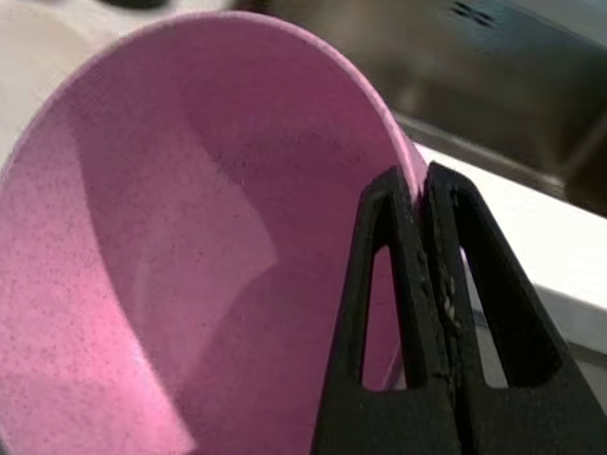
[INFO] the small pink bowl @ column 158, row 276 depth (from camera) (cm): 20.2
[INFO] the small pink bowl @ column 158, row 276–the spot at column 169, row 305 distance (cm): 0.9
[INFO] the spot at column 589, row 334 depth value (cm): 41.7
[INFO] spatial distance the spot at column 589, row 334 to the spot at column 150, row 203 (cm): 32.6
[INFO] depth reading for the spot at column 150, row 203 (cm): 20.2
